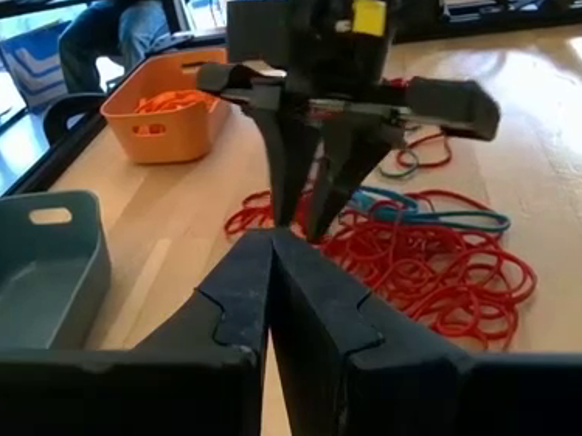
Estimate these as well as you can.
In a 180-degree rotated copy of this photo, is the gripper to the right of the yellow tag @ <367, 6>? Answer: yes
Say the orange basket @ <169, 135> is blown rightward. Does it drift toward the middle or the edge of the image? Answer: the middle
